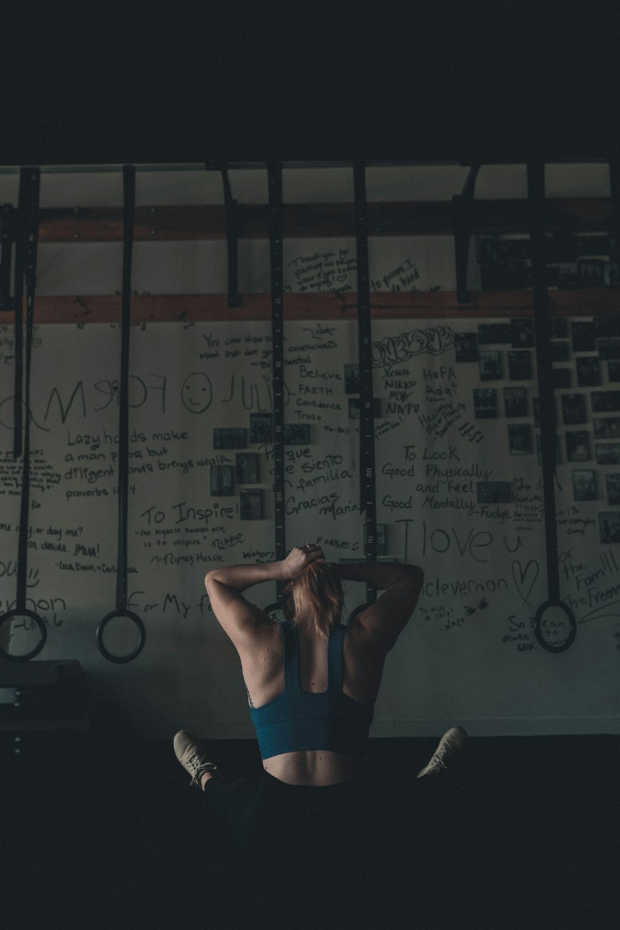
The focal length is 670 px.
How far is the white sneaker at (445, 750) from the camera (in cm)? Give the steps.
Opposite edges: (461, 727), (429, 777)
Real size across the view ≈ 18.6 cm
Apparent size = sqrt((461 - 429)^2 + (777 - 727)^2) = 59 px
Depth = focal length * real size / apparent size = 670 * 18.6 / 59 = 211.2 cm
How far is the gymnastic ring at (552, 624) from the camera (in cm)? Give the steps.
Opposite edges: (557, 600), (557, 654)
Real size across the view ≈ 20.0 cm
Apparent size = 654 - 600 = 54 px
Depth = focal length * real size / apparent size = 670 * 20.0 / 54 = 248.1 cm
